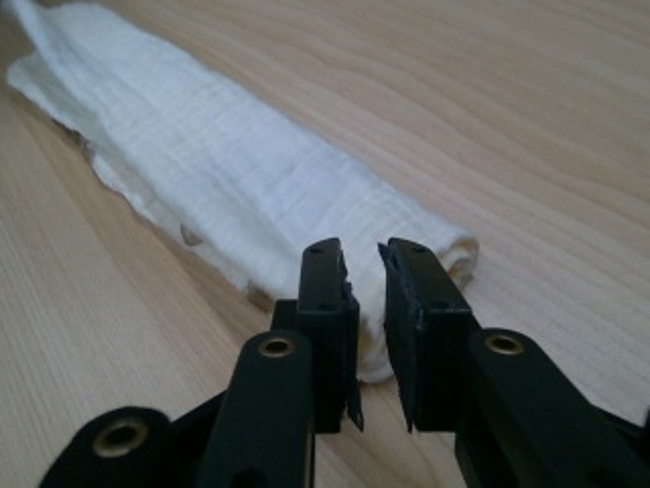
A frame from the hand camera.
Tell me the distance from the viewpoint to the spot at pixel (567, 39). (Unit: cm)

22.1 cm

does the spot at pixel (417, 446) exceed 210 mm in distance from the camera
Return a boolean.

false

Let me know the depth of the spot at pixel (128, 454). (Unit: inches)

2.1 in

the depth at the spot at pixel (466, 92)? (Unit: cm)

21.0 cm

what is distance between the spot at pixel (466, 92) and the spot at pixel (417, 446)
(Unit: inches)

6.3 in

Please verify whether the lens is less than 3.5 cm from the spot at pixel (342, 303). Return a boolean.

false

